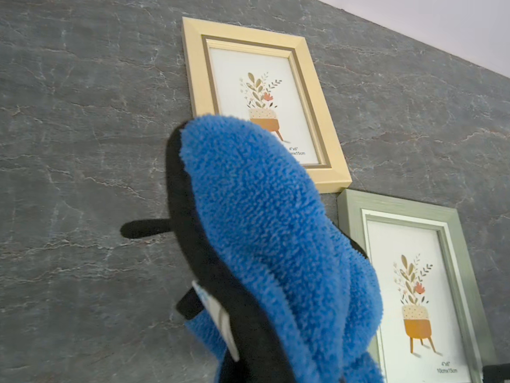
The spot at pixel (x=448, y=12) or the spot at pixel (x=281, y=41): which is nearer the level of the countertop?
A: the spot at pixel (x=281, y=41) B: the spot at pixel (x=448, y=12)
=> A
